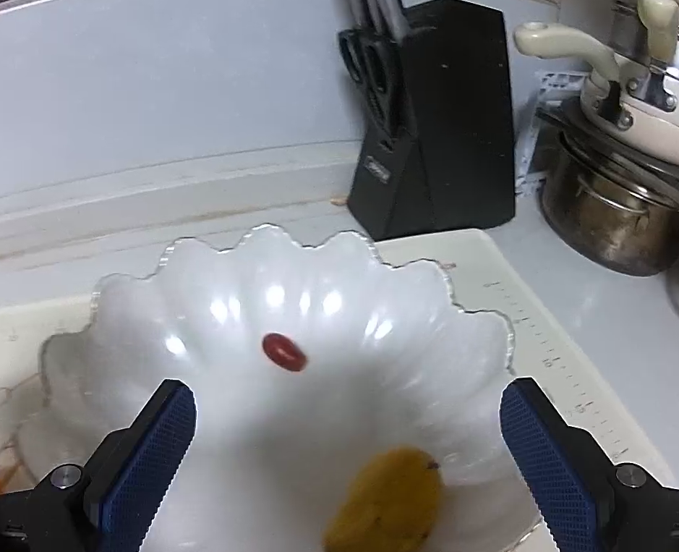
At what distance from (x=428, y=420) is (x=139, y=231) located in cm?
33.7

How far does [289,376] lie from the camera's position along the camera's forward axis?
0.975 ft

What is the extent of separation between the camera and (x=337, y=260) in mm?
317

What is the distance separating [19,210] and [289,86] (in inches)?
12.18

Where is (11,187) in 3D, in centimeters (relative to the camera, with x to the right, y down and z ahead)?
(-33.5, -8.6, 35.9)

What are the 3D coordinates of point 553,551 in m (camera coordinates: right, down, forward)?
(0.128, 0.169, 0.210)

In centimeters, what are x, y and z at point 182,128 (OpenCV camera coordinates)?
(-15.3, -14.2, 39.9)

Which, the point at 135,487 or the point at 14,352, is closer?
the point at 135,487

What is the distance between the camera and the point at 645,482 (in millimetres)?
64

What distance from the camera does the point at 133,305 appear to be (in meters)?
0.278

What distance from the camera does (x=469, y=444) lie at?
0.244 meters

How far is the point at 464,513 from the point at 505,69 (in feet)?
1.123

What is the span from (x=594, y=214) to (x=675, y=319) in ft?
0.483

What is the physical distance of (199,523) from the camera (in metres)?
0.215

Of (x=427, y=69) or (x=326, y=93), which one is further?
(x=326, y=93)

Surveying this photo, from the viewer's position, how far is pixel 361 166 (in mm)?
438

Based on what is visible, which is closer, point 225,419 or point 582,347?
point 225,419

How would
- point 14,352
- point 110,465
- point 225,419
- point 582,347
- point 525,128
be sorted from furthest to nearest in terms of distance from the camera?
point 525,128
point 582,347
point 14,352
point 225,419
point 110,465

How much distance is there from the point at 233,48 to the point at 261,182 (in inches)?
5.64

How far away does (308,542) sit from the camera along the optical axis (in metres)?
0.211

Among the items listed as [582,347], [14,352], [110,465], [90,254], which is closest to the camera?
[110,465]

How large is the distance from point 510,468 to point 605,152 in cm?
33.8

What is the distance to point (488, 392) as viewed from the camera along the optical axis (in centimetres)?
25.2
